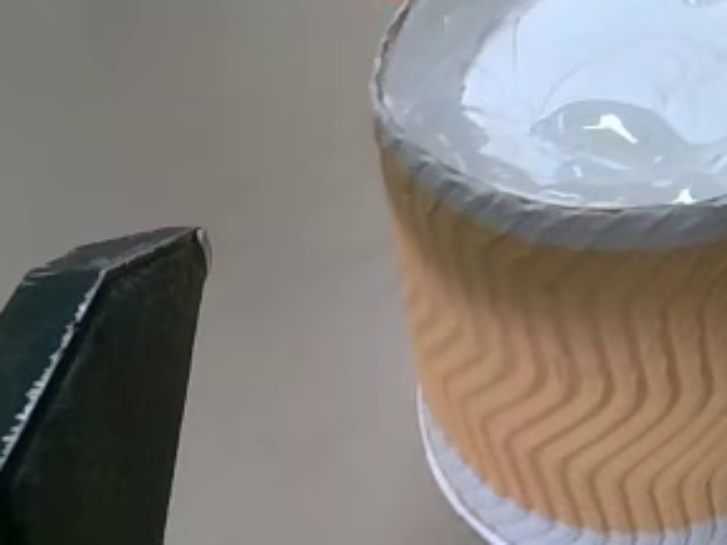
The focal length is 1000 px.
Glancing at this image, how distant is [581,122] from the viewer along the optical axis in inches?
4.39

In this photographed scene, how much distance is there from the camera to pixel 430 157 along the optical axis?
112mm

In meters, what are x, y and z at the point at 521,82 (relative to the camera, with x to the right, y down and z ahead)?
(0.019, -0.023, 0.116)

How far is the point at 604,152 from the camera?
0.11 meters

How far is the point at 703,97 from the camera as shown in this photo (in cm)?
11.0

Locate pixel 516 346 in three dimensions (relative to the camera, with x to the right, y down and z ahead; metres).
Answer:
(0.019, 0.009, 0.126)

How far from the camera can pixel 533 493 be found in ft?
0.49

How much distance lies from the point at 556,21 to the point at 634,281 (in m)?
0.03

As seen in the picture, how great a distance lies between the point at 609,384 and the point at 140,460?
0.07 metres

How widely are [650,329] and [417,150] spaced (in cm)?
3.5

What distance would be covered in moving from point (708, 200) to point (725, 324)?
22mm

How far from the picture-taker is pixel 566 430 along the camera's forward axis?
134 millimetres

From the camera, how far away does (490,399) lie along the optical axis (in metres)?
0.14

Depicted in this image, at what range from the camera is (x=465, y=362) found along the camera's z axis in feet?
0.45

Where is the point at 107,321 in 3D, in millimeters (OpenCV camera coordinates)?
(-19, 3, 75)

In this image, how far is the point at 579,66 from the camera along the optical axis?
0.12 metres

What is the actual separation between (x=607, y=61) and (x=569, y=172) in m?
0.02
